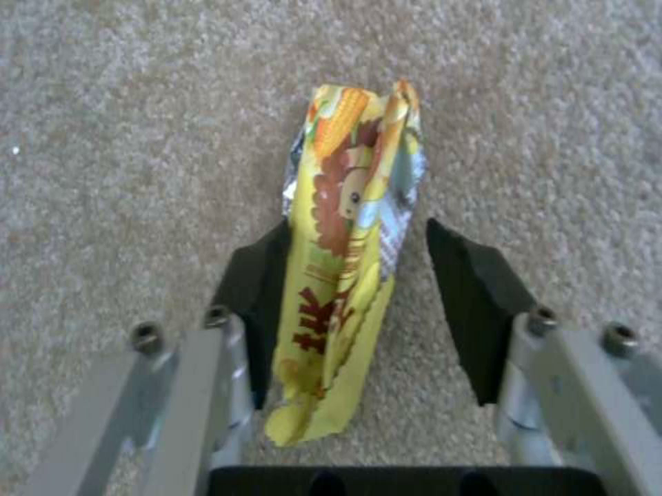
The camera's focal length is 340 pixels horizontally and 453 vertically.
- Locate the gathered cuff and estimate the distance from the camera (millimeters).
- I can't spot any gathered cuff.
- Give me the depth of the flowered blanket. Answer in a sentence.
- I can't tell, because I don't see any flowered blanket.
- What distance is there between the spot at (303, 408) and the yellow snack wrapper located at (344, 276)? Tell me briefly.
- Best guess: 47 mm.
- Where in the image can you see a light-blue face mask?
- No light-blue face mask in view, so I can't say.
